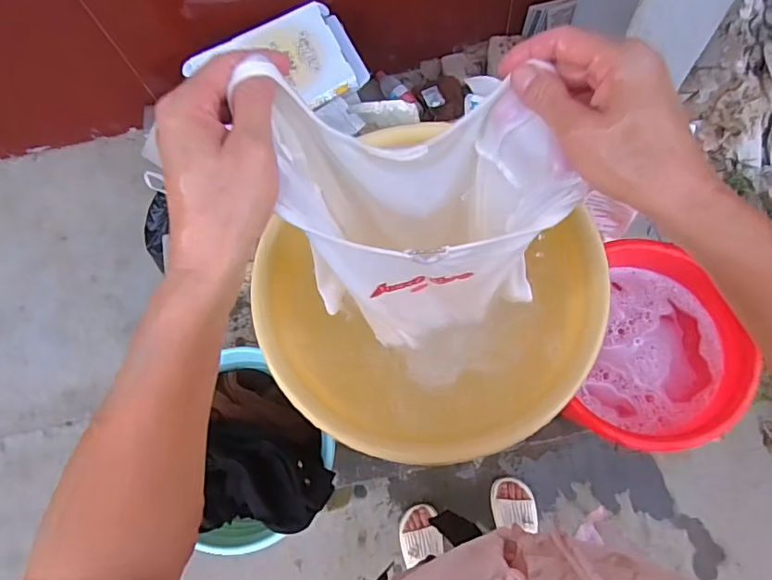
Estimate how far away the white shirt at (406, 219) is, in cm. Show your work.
Opposite edges: (276, 199), (582, 199)
Real span ≈ 27.4 cm
Span in pixels = 582 - 276 = 306 px
Focal length ≈ 520 px
Depth = focal length × real span / span in pixels = 520 × 27.4 / 306 = 46.6 cm
